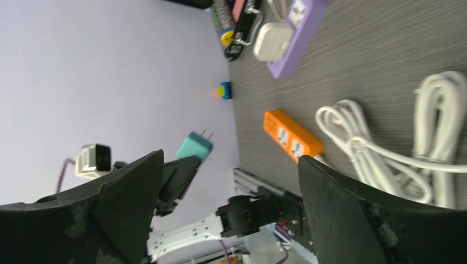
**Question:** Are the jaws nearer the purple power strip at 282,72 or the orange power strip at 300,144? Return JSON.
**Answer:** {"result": "orange power strip"}

